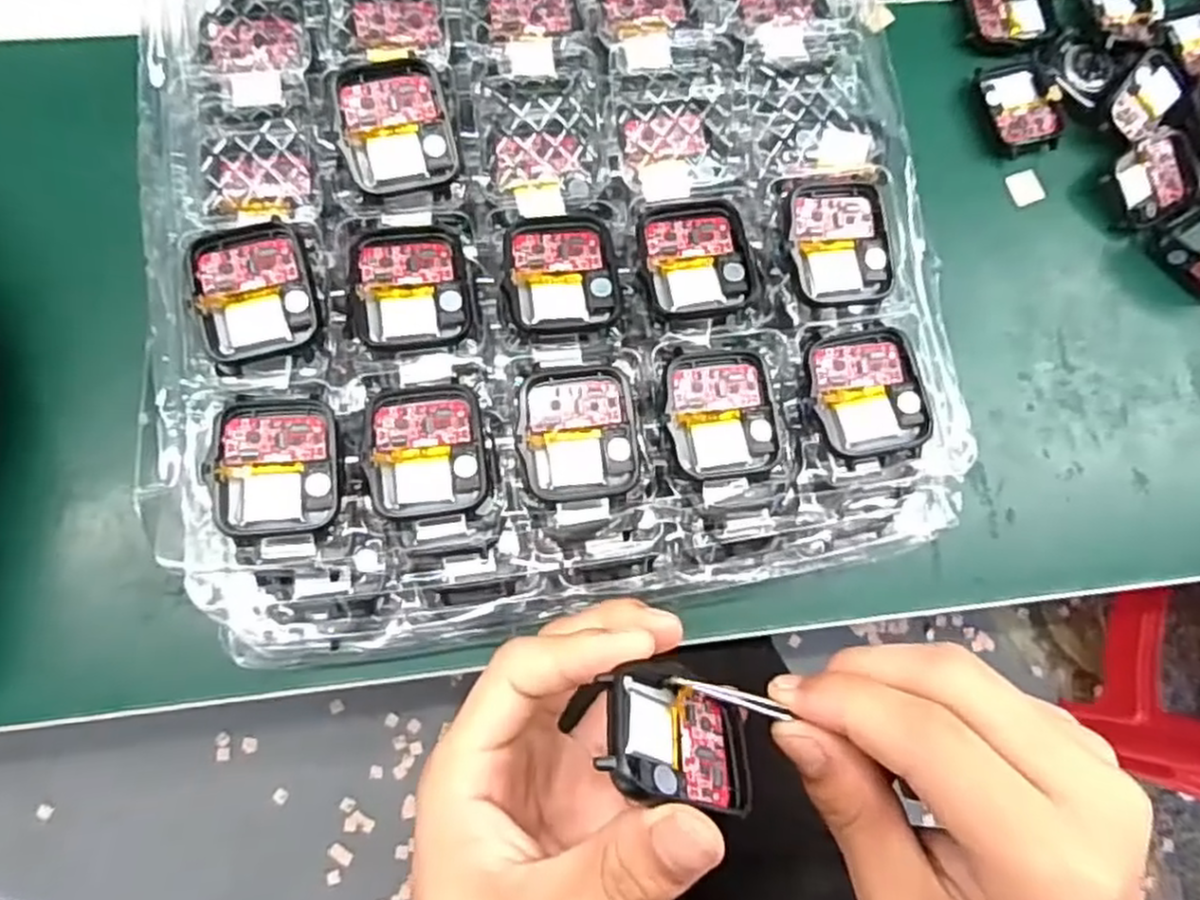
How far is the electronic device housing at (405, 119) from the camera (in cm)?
25.7
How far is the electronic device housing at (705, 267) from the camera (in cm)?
26.0
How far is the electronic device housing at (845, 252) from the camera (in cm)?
26.0
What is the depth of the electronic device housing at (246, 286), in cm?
24.3
